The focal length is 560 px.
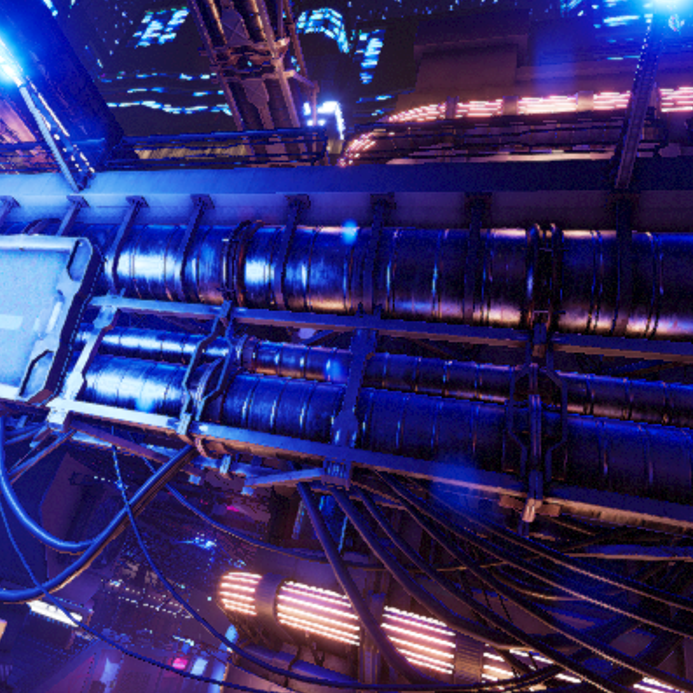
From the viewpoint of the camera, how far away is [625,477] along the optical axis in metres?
7.80

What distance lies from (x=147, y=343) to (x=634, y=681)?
900 cm

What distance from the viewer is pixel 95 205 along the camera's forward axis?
11.1m

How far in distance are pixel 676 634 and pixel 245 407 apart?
612cm

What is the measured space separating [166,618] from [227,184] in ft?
223

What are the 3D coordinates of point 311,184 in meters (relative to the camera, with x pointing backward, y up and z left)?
(-9.79, 2.93, 0.67)

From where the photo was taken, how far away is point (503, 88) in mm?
19650

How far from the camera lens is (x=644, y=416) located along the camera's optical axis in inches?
353

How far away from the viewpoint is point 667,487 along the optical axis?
7692 mm

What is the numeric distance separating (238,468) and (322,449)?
2.78m

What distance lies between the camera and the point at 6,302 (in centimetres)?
950

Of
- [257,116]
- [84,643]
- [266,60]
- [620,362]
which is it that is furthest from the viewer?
[84,643]

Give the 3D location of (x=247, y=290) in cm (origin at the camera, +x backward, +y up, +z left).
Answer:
(-975, 102, 182)

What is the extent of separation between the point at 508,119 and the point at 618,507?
6.39 metres

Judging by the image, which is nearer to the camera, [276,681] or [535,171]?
[535,171]

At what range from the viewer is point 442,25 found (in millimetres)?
22135

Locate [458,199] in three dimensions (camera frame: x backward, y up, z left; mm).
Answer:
(-9279, 2418, -1735)

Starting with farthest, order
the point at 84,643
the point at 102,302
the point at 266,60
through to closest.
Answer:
1. the point at 84,643
2. the point at 266,60
3. the point at 102,302

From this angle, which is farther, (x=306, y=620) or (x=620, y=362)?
(x=620, y=362)

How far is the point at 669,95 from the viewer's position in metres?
15.4

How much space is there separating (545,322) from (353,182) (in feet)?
12.5

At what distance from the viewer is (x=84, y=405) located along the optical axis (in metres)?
9.17

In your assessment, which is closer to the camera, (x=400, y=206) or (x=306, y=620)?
(x=400, y=206)
